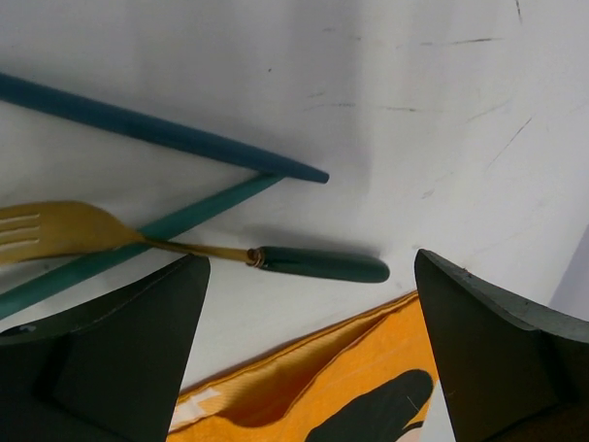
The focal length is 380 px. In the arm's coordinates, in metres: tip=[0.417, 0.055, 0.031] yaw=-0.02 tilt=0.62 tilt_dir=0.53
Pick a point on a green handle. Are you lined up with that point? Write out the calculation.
Green handle: pixel (309, 262)
Where the gripper would land if it went straight down: (282, 230)
Gap right in the picture: about 0.006 m
Gap up in the picture: about -0.013 m
Picture right, in the arm's axes = (cos(yaw), sin(yaw)) = (cos(-0.02), sin(-0.02)) = (1.000, -0.020)
Picture up, in the arm's axes = (-sin(yaw), cos(yaw)) = (0.020, 1.000)
Move = gap right * picture right + gap up * picture up = 0.006 * (1.000, -0.020) + (-0.013) * (0.020, 1.000) = (0.006, -0.013) m
Goal = tip + move = (0.417, 0.055) + (0.006, -0.013) = (0.423, 0.042) m
Length of the move = sqrt(0.006^2 + (-0.013)^2) = 0.014 m
Lined up (within 0.02 m)? 0.014 < 0.02, so yes
